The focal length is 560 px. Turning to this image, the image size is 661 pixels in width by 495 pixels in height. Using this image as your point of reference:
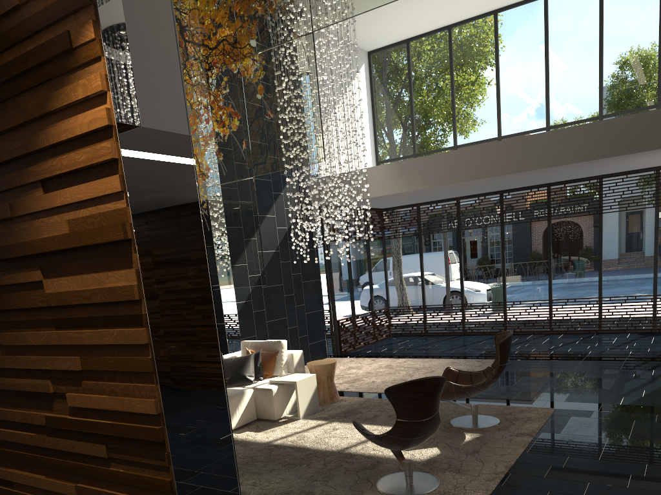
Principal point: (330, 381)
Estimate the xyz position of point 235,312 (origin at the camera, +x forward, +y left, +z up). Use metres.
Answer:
(8.42, 1.43, 1.04)

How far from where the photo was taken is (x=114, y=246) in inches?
69.8

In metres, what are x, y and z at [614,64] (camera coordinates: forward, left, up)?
(9.31, -4.76, 5.31)

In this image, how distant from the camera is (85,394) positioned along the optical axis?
2032 millimetres

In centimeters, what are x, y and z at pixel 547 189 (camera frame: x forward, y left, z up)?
(1021, -398, 351)

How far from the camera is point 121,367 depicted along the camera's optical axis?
6.16 feet

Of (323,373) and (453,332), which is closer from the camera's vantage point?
(323,373)

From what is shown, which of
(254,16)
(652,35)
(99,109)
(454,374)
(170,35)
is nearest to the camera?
(99,109)

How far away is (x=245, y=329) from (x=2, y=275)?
6.48 meters

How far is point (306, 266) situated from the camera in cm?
992

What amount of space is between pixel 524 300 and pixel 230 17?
924cm

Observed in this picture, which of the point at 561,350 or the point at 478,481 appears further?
the point at 561,350

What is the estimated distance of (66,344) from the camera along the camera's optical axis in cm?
200

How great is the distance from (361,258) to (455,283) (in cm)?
204

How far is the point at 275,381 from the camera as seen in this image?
654 centimetres

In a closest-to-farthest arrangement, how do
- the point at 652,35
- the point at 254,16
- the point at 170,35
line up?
the point at 170,35
the point at 254,16
the point at 652,35

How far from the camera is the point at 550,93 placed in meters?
9.92

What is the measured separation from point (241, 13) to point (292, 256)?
682 centimetres

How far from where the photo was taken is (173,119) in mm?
1843

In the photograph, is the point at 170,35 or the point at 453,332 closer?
the point at 170,35

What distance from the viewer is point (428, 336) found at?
1205cm

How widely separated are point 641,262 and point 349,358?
5387mm

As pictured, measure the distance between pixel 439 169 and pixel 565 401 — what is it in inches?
182
